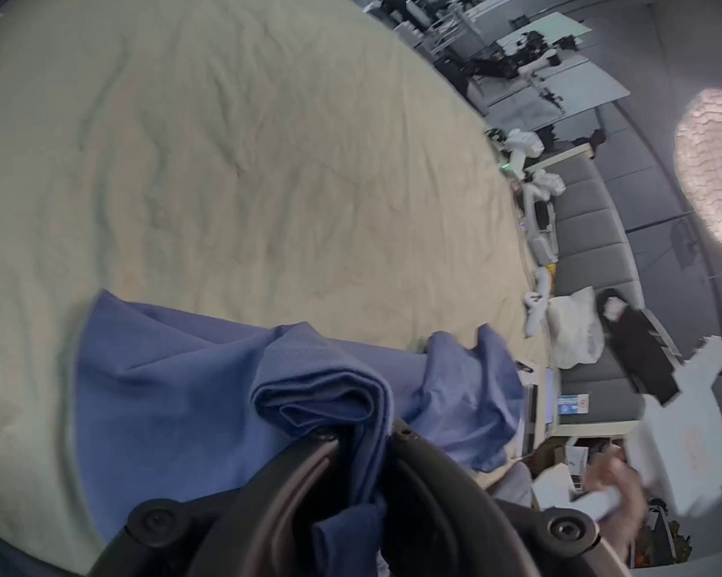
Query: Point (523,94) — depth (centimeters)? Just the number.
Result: 228.3
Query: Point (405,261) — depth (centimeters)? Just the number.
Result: 30.0
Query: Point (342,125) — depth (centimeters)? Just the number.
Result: 29.4
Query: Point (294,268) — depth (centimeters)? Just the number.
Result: 20.6
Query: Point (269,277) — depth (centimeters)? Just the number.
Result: 19.1
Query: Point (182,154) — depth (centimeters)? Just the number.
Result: 16.3
